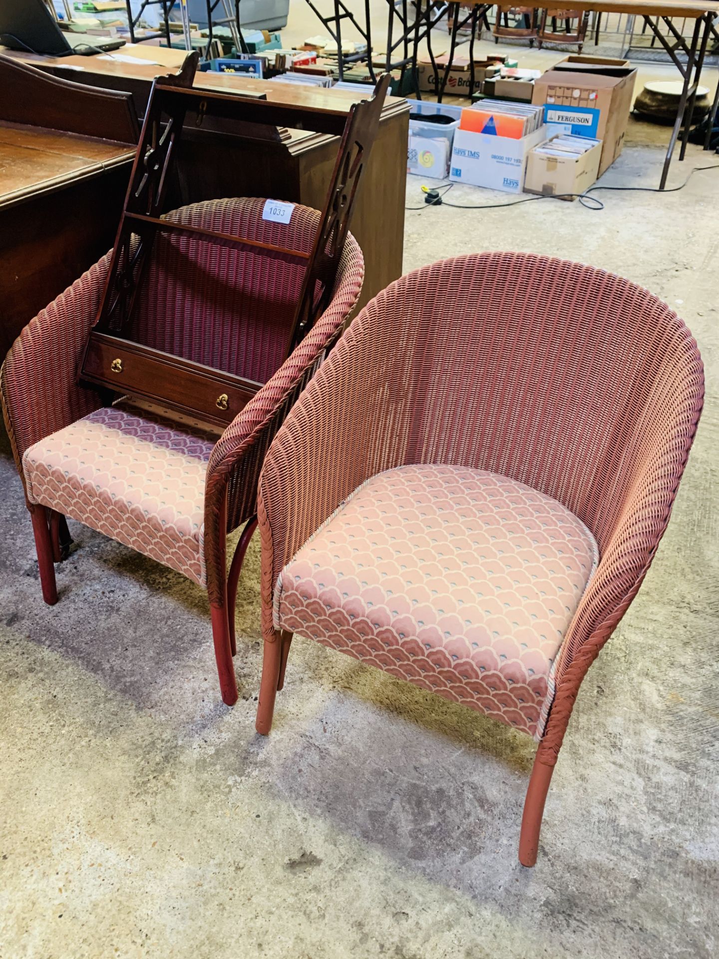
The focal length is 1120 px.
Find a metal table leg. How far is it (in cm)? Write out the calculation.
Pixel: (682, 98)
Edges: (662, 188), (697, 19)
Apparent size = √((697 − 662)² + (188 − 19)²) = 173 px
Actual size ≈ 65.5 cm
Distance from the camera = focal length × actual size ÷ apparent size = 1120 × 65.5 ÷ 173 = 424.0 cm
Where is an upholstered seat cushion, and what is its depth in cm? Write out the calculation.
Pixel: (447, 586)
Edges: (294, 557), (576, 606)
Apparent size = √((576 − 294)² + (606 − 557)²) = 286 px
Actual size ≈ 42.7 cm
Distance from the camera = focal length × actual size ÷ apparent size = 1120 × 42.7 ÷ 286 = 167.2 cm
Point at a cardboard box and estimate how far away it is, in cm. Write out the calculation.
Pixel: (589, 101)
Edges: (545, 73), (626, 131)
Apparent size = √((626 − 545)² + (131 − 73)²) = 100 px
Actual size ≈ 39.7 cm
Distance from the camera = focal length × actual size ÷ apparent size = 1120 × 39.7 ÷ 100 = 444.6 cm
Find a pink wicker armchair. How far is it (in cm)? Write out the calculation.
Pixel: (478, 488)
Edges: (266, 732), (592, 272)
Apparent size = √((592 − 266)² + (732 − 272)²) = 564 px
Actual size ≈ 88.0 cm
Distance from the camera = focal length × actual size ÷ apparent size = 1120 × 88.0 ÷ 564 = 174.8 cm
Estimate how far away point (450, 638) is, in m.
1.596
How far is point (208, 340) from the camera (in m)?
2.148
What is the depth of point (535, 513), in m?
1.815
